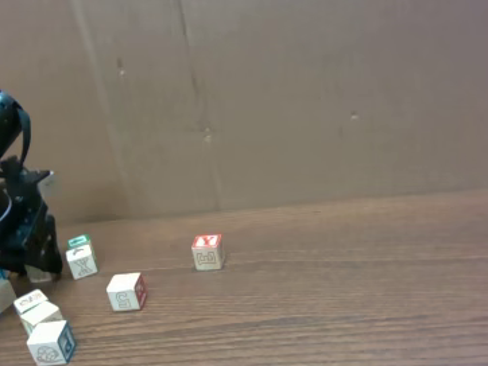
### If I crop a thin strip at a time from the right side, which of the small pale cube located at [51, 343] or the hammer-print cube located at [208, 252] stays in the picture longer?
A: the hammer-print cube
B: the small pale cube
B

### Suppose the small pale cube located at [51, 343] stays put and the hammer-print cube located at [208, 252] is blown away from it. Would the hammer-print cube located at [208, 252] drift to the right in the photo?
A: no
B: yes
B

